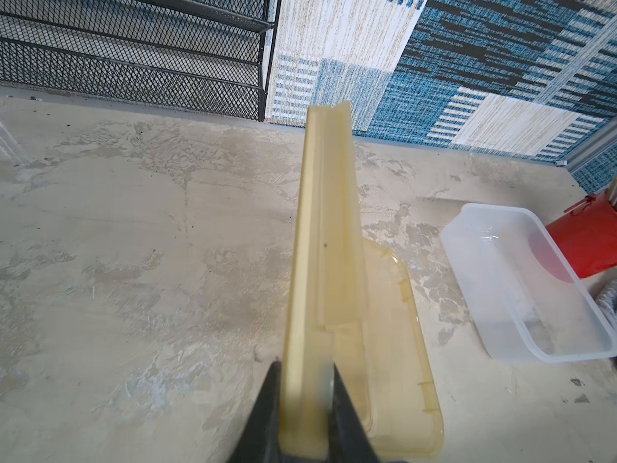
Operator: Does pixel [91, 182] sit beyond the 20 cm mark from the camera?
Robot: yes
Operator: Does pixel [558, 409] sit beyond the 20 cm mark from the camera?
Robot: yes
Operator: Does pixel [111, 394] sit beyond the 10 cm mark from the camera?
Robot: yes
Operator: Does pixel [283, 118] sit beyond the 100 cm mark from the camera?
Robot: no
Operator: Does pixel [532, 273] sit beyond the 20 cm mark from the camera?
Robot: yes
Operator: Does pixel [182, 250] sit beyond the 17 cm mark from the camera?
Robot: yes
